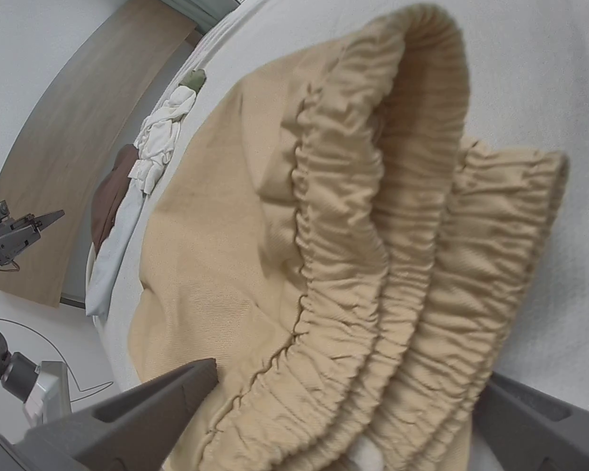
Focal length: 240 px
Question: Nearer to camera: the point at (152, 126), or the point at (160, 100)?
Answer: point at (152, 126)

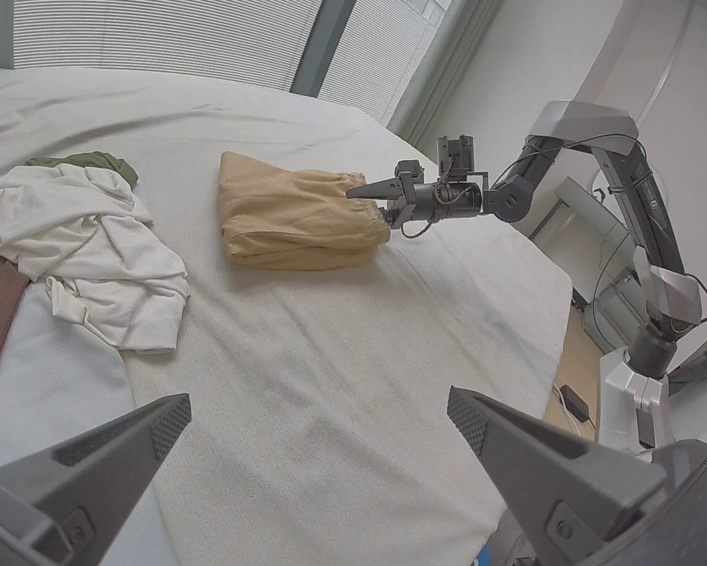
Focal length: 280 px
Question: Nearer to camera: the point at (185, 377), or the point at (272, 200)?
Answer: point at (185, 377)

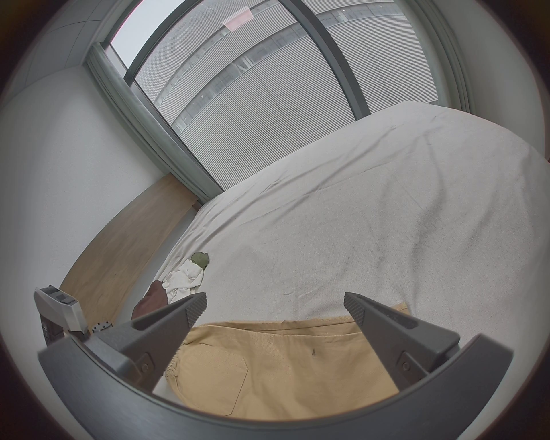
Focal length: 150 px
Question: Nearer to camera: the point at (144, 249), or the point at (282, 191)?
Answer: point at (282, 191)

